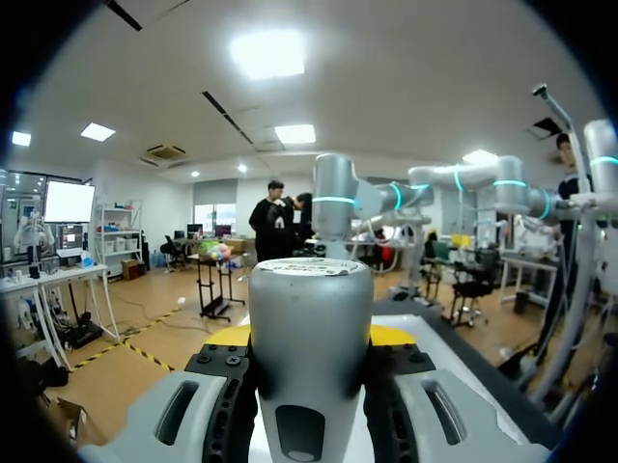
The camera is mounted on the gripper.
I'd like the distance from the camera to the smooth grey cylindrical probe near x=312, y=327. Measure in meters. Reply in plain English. In camera coordinates, the smooth grey cylindrical probe near x=312, y=327 has a depth of 0.07 metres.
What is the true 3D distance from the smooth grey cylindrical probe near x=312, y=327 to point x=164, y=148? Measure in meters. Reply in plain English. Between the smooth grey cylindrical probe near x=312, y=327 and point x=164, y=148, the distance is 4.27 metres.
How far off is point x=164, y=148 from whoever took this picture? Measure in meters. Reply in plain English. Point x=164, y=148 is at a depth of 2.79 metres.
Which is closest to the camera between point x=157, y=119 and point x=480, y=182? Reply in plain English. For point x=157, y=119 versus point x=480, y=182, closer to the camera is point x=480, y=182.
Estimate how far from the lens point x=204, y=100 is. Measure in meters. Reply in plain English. Point x=204, y=100 is at a depth of 1.81 metres.
